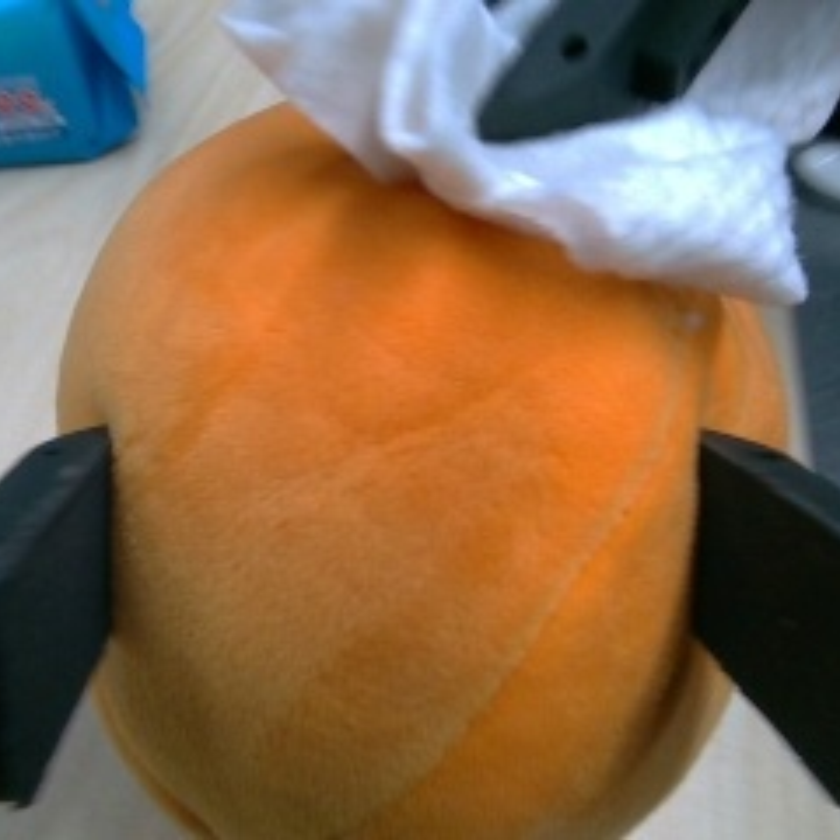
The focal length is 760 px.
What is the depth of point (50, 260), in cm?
23.9
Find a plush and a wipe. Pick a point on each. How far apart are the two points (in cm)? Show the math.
Plush: pixel (404, 404), depth ≈ 7.4 cm
Wipe: pixel (656, 190), depth ≈ 8.0 cm
Offset in the image plane ≈ 3.5 cm
Depth offset = 8.0 - 7.4 = 0.6 cm
Distance = sqrt(offset in the image plane^2 + depth offset^2) = sqrt(3.5^2 + 0.6^2) = 3.6 cm
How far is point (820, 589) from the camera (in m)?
0.07
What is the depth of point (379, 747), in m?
0.07
